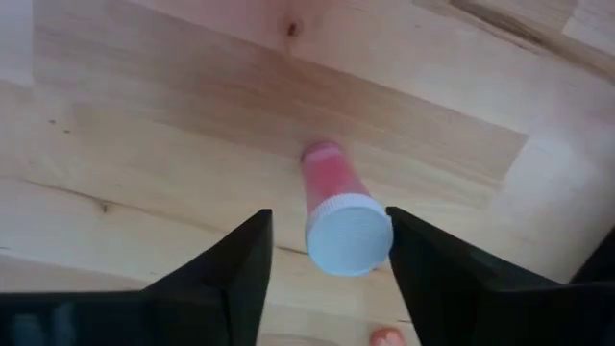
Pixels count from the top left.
(1) Could you estimate how far the point at (289, 223) is from the camera? I need it in inches. No need to be exact.
Solution: 6 inches
(2) What depth would a depth sensor at the camera report for the point at (513, 147)? I need it in inches. No need to be exact.
Solution: 6 inches
(3) What is the distance between the camera and the point at (539, 152)? I need it in inches. No need to be exact.
Solution: 6 inches
(4) How far from the camera would you say the point at (257, 230) is? I need it in inches. No need to be exact.
Solution: 3 inches
(5) how far away is the point at (530, 167) from the camera in this shot
I need it in inches. No need to be exact.
Solution: 6 inches
(6) How far would I have to move to get from the point at (257, 230) to the point at (530, 167) in a straight line? I need it in inches. No need to be exact.
Solution: 5 inches
(7) What's the spatial distance between the point at (600, 94) and the point at (289, 223)? I need it in inches. No need to be exact.
Solution: 6 inches
